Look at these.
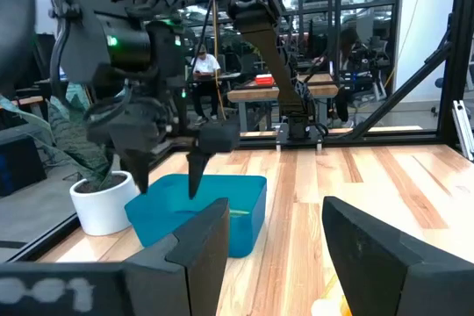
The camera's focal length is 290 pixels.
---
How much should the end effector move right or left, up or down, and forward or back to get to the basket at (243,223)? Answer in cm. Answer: left: 2.3, down: 13.6, forward: 20.5
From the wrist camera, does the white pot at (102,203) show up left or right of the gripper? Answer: left
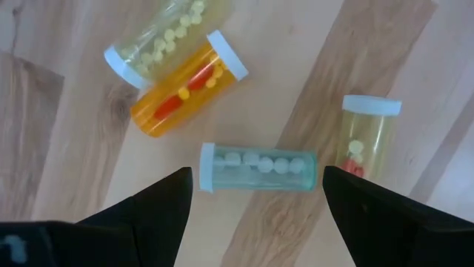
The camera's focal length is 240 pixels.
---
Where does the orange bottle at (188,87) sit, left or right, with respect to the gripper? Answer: left
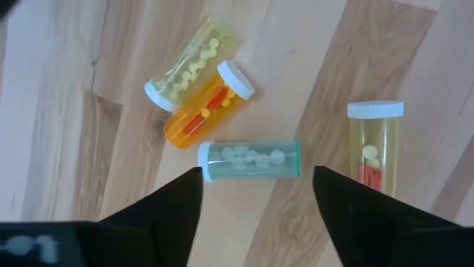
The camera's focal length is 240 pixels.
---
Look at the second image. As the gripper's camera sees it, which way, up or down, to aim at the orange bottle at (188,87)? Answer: up
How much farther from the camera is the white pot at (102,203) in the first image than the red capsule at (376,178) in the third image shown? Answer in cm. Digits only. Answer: 29.1
